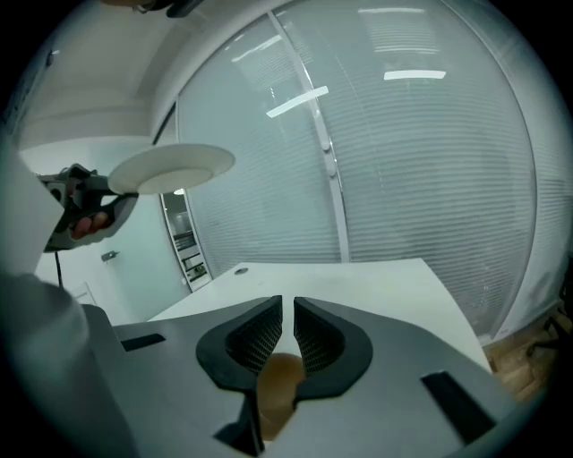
Q1. I want to know how far the point at (214, 281) is from the camera. In m, please. Roughly is fine. Just the number.
A1. 0.54

Q2. What's the depth to the table seen at (377, 287)? In m, please. Roughly is fine. Just the number.
A2. 0.30

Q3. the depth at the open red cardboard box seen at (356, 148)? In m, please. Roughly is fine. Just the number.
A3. no open red cardboard box visible

